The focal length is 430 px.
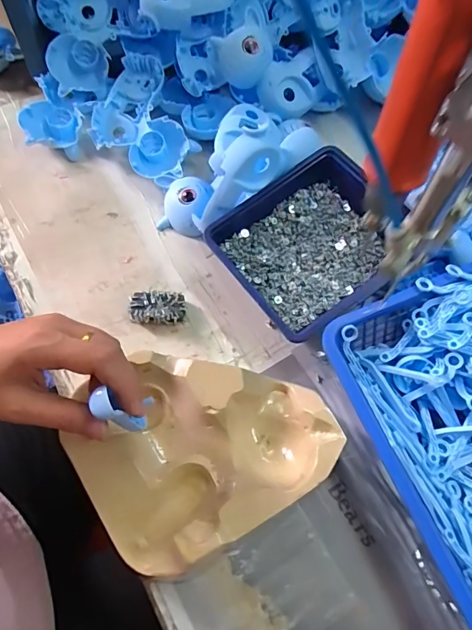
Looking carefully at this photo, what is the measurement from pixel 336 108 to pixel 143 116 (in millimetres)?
249

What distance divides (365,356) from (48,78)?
503 mm

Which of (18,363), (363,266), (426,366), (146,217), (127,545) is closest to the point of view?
(18,363)

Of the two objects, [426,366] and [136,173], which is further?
[136,173]

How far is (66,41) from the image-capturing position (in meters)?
0.521

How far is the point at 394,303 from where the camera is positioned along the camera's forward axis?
0.370 metres

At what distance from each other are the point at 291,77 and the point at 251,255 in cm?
24.3

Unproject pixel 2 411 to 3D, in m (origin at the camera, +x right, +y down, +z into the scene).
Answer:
(-0.145, 0.060, 0.265)

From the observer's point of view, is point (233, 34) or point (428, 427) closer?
point (428, 427)

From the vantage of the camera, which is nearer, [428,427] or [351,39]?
[428,427]

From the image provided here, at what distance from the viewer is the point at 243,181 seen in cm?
40.7

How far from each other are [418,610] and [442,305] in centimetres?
23.1

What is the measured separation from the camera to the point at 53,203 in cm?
48.3

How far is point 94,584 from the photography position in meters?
0.483

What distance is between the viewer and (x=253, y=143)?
388 mm

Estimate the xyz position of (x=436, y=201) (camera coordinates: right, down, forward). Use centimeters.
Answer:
(8.3, -4.7, 17.8)

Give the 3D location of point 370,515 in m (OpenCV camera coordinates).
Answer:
(0.109, 0.162, 0.361)

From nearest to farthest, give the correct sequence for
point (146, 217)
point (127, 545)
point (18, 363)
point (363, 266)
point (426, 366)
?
point (18, 363)
point (127, 545)
point (426, 366)
point (363, 266)
point (146, 217)

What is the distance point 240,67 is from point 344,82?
13.4 cm

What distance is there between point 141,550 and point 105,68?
1.756 ft

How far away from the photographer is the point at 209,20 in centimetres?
51.4

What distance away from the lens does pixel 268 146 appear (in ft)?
1.297

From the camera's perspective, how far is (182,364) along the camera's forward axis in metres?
0.366
